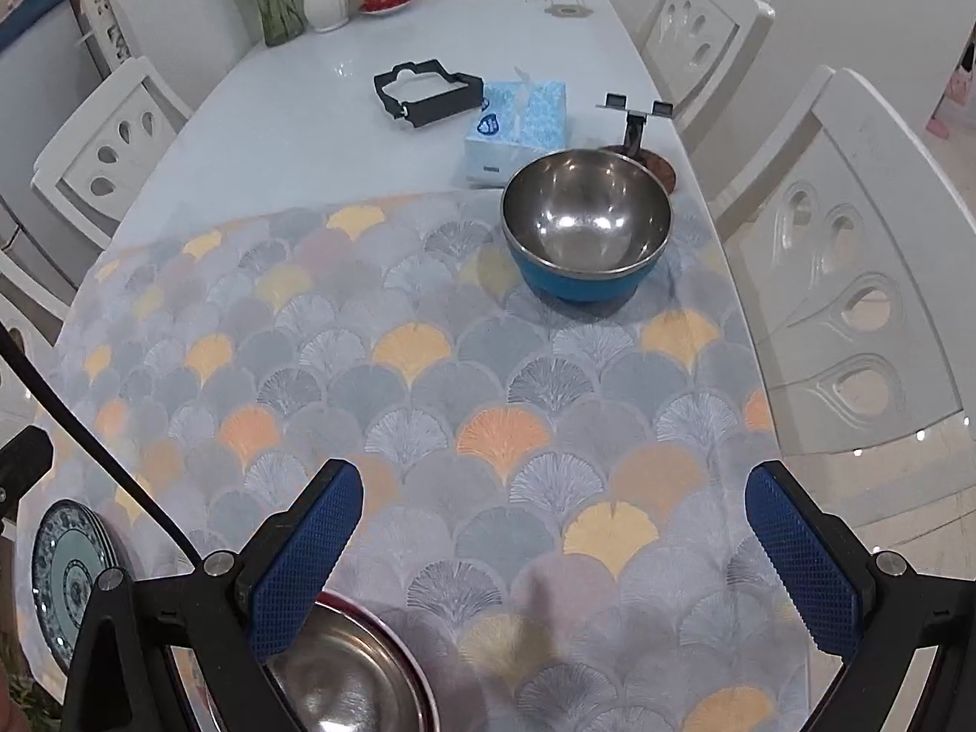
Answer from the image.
What's the bowl at (588, 219)'s width in mm? Tell me briefly.
It's about 115 mm across.

Please tell me the depth of the tissue pack as seen from the camera. In mm, please. Tell me briefly.
Its depth is about 376 mm.

